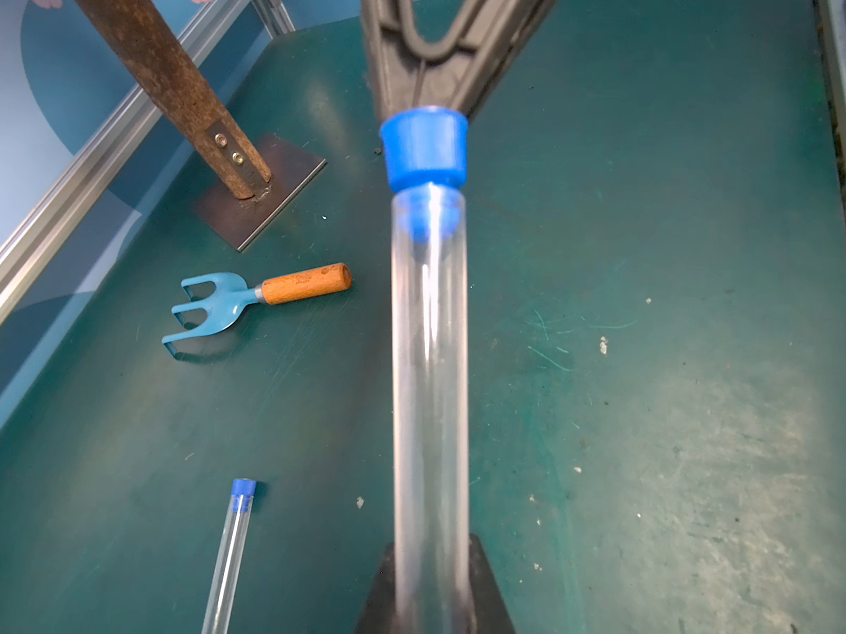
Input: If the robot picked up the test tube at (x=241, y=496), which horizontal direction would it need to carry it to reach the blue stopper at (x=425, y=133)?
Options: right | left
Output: right
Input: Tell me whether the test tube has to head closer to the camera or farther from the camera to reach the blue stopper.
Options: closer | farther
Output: closer
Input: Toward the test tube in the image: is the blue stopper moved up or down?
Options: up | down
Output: down
